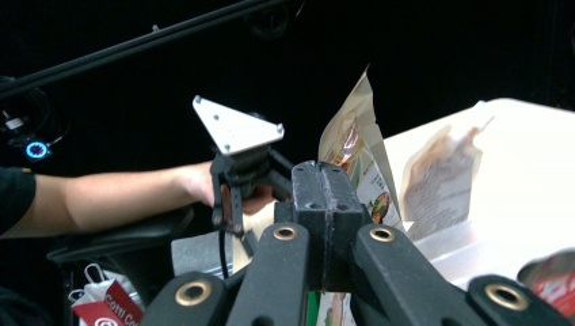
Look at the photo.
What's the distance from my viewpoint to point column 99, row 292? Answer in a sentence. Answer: Judging by eye, point column 99, row 292 is 102.9 cm from the camera.
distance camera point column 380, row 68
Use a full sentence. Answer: The camera's distance to point column 380, row 68 comes out to 112.4 cm.
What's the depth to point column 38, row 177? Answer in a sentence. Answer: Along the camera's viewing axis, point column 38, row 177 is 44.0 cm out.
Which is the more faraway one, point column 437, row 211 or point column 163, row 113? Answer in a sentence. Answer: Comparing point column 163, row 113 and point column 437, row 211, the more distant object is point column 163, row 113.
